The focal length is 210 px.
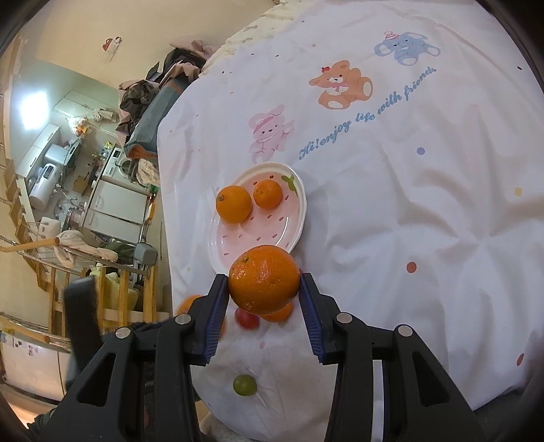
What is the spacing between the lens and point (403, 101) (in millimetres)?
200

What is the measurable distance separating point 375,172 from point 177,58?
4.457ft

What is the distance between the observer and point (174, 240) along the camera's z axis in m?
0.460

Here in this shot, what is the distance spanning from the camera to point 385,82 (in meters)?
0.223

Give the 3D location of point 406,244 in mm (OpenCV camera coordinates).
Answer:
(141, 18, 173)

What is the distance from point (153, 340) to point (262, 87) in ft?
1.778

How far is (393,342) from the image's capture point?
6.1cm

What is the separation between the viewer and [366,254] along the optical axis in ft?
0.663

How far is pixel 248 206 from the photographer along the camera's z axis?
33.6 centimetres

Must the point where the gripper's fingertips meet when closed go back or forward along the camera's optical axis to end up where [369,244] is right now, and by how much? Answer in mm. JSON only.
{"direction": "forward", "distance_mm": 75}

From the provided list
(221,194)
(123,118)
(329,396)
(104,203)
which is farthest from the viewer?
(104,203)

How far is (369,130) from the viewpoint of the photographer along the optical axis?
0.767ft

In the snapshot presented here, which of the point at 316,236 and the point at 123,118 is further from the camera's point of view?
the point at 123,118

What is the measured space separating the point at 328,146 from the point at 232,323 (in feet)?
0.983

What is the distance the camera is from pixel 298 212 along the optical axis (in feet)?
0.900

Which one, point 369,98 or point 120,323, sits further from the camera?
point 120,323

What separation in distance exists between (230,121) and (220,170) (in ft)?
0.495

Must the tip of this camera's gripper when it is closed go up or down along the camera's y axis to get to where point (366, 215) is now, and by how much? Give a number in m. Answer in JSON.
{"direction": "up", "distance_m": 0.049}

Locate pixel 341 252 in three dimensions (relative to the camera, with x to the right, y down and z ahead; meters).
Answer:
(0.087, 0.029, 0.223)

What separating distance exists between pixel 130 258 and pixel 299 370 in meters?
2.442

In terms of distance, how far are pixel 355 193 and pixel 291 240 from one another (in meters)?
0.097

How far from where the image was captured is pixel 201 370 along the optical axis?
28.7 centimetres

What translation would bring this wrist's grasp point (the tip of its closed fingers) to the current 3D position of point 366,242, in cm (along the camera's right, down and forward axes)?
(10.9, -1.9, 7.8)

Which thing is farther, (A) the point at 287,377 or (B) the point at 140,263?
(B) the point at 140,263

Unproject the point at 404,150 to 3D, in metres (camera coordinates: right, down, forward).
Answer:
(0.164, -0.088, 0.194)

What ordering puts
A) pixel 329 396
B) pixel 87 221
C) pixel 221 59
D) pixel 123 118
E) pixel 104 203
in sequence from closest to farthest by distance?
pixel 329 396, pixel 221 59, pixel 123 118, pixel 87 221, pixel 104 203

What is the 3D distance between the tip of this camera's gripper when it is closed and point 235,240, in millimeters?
232
